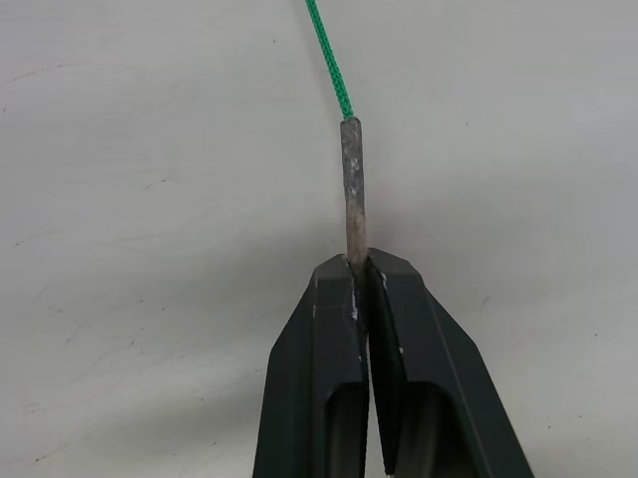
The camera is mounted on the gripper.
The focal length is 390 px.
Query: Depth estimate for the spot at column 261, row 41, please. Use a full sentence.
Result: Relative to the camera, the spot at column 261, row 41 sits at a depth of 105 mm.
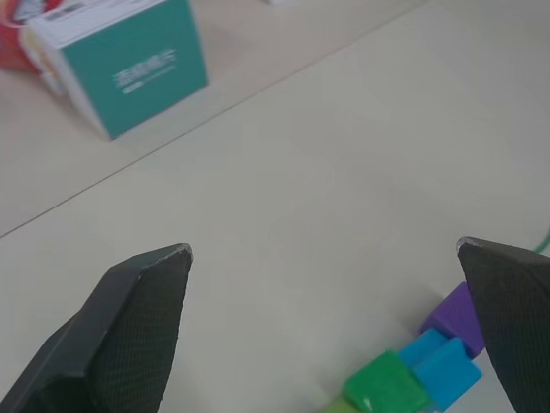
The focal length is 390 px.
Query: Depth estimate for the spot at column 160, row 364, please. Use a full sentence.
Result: Relative to the camera, the spot at column 160, row 364 sits at a depth of 78 mm.
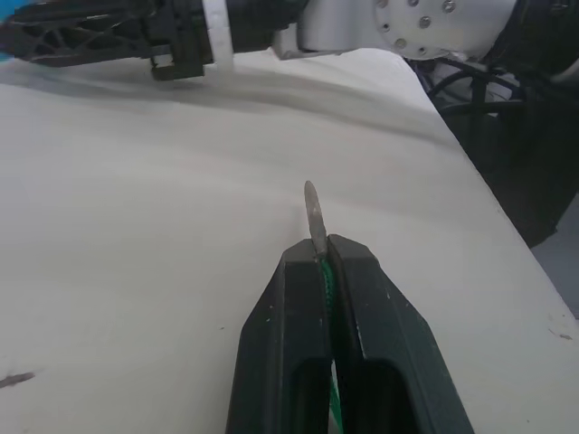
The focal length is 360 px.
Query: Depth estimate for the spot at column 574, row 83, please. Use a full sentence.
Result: Relative to the camera, the spot at column 574, row 83 sits at a depth of 193 mm.
